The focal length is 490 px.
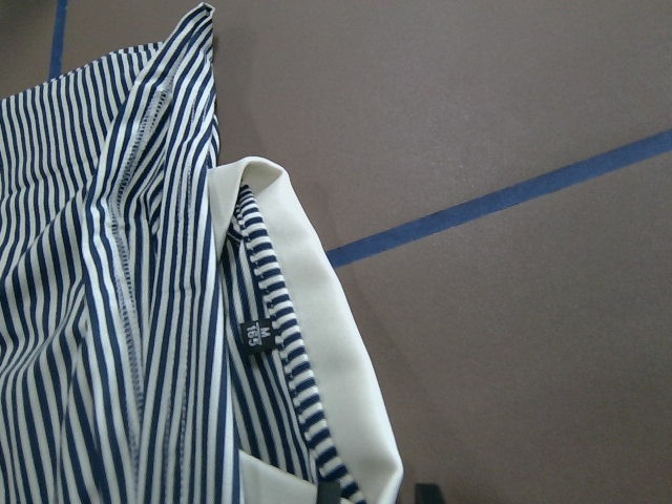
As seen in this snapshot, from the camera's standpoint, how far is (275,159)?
0.282 m

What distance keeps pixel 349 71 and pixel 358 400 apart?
207mm

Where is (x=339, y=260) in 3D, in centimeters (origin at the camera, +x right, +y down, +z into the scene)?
(0.1, 0.5, 24.1)

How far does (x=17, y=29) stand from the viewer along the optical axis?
15.71 inches

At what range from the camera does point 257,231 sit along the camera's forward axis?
0.767 feet

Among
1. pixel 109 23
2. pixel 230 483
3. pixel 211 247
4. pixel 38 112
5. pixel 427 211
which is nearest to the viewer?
pixel 230 483

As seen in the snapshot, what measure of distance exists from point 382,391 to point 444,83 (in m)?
0.186

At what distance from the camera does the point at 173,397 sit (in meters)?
0.202

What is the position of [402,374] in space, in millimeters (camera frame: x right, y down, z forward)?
(28, 53, 208)

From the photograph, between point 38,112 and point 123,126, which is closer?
point 123,126

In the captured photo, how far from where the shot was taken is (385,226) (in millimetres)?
247

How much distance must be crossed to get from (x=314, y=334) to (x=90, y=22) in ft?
1.103

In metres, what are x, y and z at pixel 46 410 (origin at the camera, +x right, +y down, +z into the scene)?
(-0.134, 0.074, 0.223)

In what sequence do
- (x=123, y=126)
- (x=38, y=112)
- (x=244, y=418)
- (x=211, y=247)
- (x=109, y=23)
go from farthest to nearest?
(x=109, y=23), (x=38, y=112), (x=123, y=126), (x=211, y=247), (x=244, y=418)

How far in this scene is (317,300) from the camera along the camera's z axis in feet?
0.713

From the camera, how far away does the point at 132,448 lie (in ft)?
0.663

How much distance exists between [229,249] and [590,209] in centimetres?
17.5

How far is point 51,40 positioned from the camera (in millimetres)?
382

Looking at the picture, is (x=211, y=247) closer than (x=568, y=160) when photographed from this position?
Yes

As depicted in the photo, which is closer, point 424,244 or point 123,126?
point 424,244

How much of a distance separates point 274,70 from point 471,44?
4.99 inches

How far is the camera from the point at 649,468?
6.97 inches

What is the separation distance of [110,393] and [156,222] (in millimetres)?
89
